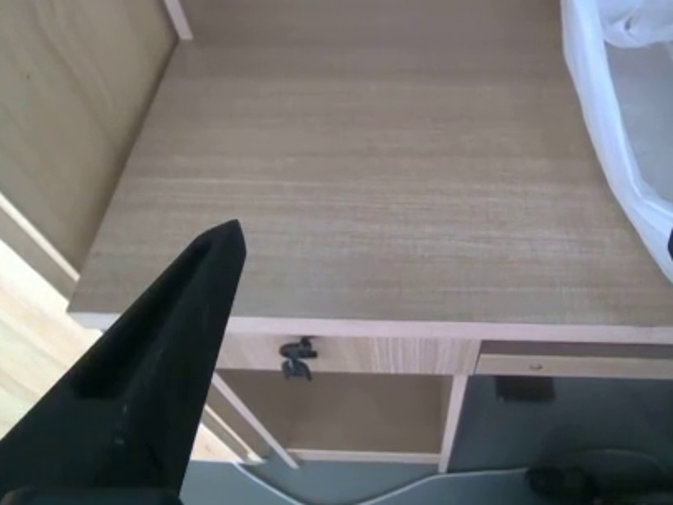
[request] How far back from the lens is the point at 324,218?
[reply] about 0.474 meters
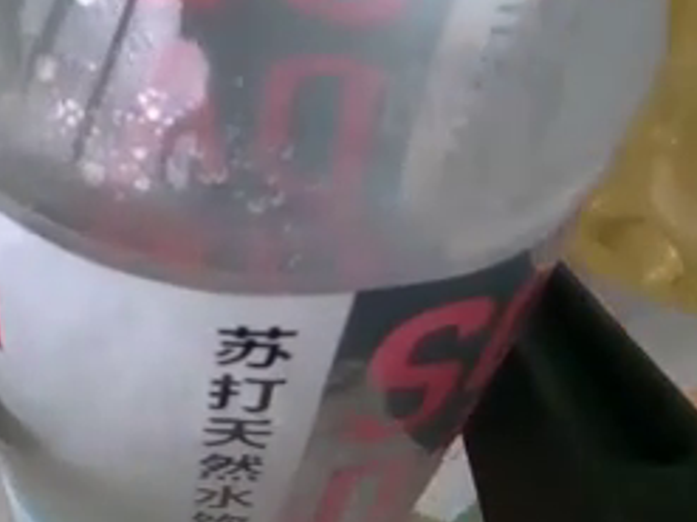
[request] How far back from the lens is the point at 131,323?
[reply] about 0.067 meters
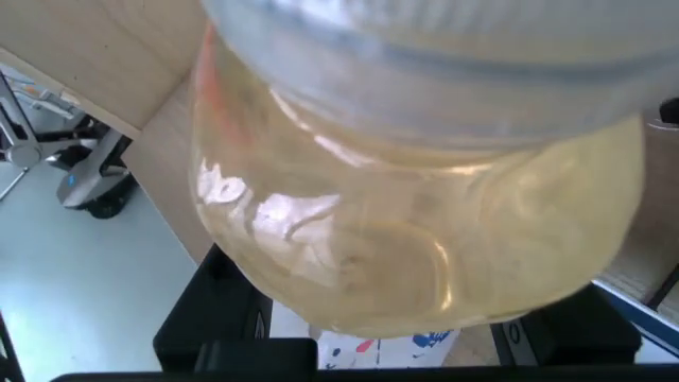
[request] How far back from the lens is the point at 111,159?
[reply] about 1.477 meters
